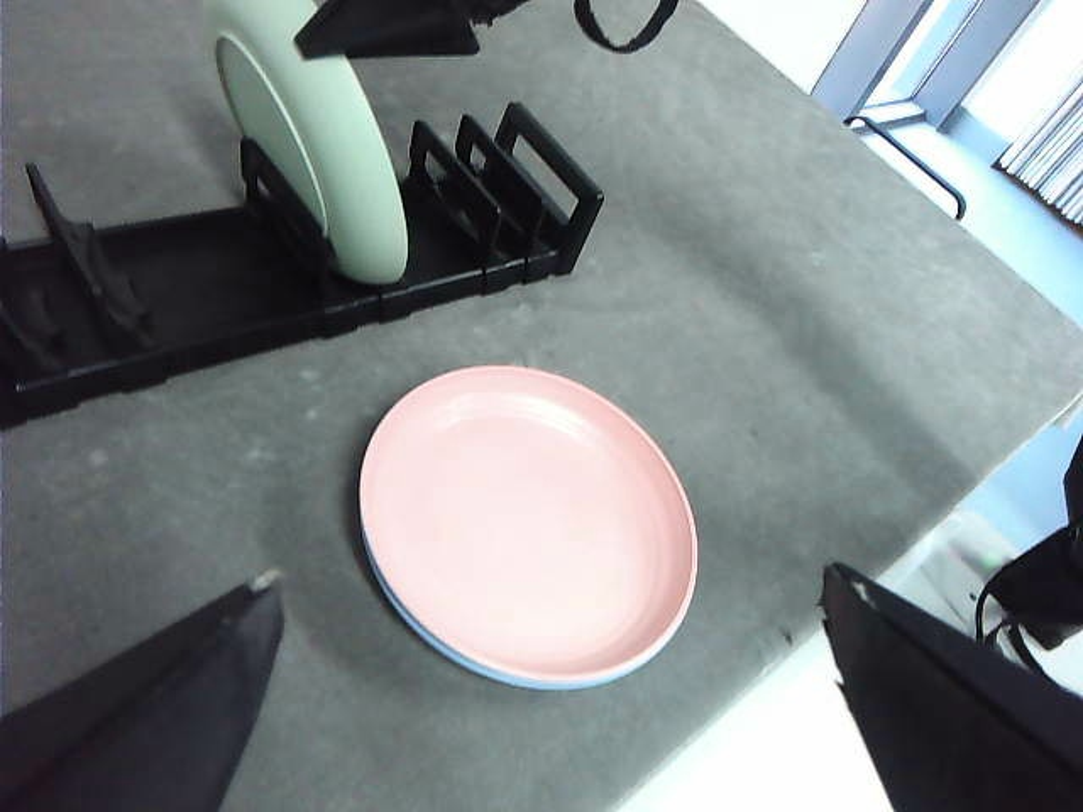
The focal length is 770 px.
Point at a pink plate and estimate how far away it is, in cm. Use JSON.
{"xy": [525, 516], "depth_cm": 46.4}
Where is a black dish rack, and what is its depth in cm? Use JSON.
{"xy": [168, 305], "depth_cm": 47.8}
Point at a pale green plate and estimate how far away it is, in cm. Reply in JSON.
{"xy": [329, 151], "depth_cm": 38.4}
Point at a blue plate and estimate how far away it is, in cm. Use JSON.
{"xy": [488, 672], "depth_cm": 37.6}
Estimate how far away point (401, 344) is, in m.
0.529
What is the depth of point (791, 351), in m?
0.666
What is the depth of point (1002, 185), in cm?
322.8
